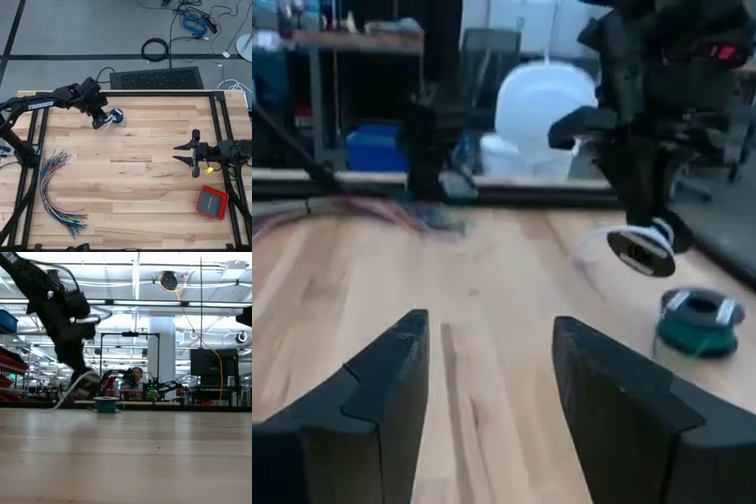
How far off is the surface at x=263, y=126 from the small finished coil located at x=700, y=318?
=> 0.60 m.
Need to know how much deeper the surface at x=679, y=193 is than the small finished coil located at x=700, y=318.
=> 3.32 m.
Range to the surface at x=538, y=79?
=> 1.89 m.
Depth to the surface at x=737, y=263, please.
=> 0.58 m.
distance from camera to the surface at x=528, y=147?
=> 1.99 m.
